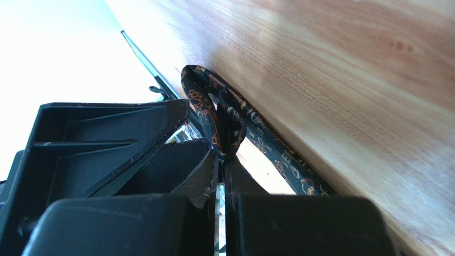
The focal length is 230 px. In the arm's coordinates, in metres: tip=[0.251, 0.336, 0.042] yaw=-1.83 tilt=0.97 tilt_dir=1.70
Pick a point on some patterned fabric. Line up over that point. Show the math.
Patterned fabric: pixel (233, 122)
Spot straight below the gripper: (251, 133)
Gap right in the picture ≈ -0.011 m
Gap up in the picture ≈ 0.013 m
Picture right, in the arm's axes = (cos(yaw), sin(yaw)) = (cos(-1.83), sin(-1.83)) = (-0.256, -0.967)
Picture up, in the arm's axes = (-sin(yaw), cos(yaw)) = (0.967, -0.256)
Move = gap right × picture right + gap up × picture up = -0.011 × (-0.256, -0.967) + 0.013 × (0.967, -0.256) = (0.015, 0.007) m
Target = tip + move = (0.251, 0.336) + (0.015, 0.007) = (0.266, 0.343) m
Length of the move = √(0.015² + 0.007²) = 0.017 m
Already lined up (within 0.02 m)? 0.017 < 0.02, so yes
